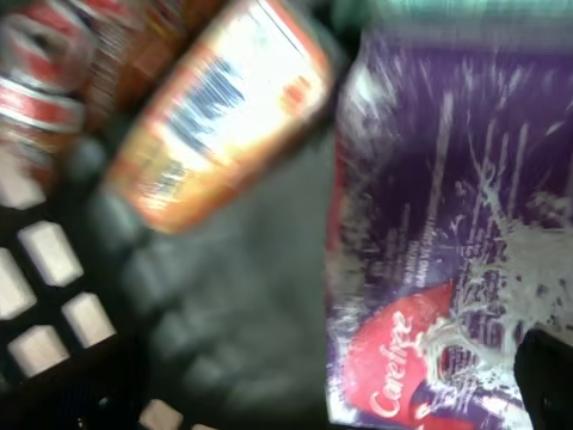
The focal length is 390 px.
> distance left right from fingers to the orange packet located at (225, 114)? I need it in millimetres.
Left by 27 millimetres
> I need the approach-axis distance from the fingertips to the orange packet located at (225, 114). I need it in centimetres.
3.4 centimetres
